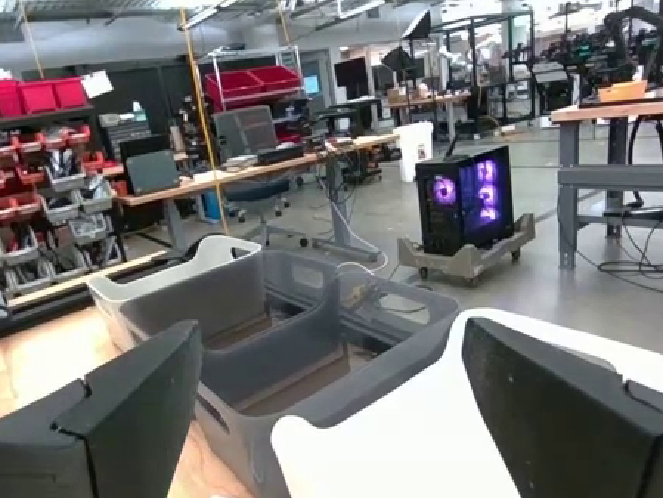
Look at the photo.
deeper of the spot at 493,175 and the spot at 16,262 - the spot at 493,175
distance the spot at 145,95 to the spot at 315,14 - 1.8 m
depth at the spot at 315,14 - 4.4 m
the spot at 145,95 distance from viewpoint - 3.6 m
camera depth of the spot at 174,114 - 3.7 m
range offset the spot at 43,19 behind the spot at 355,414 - 3.0 m
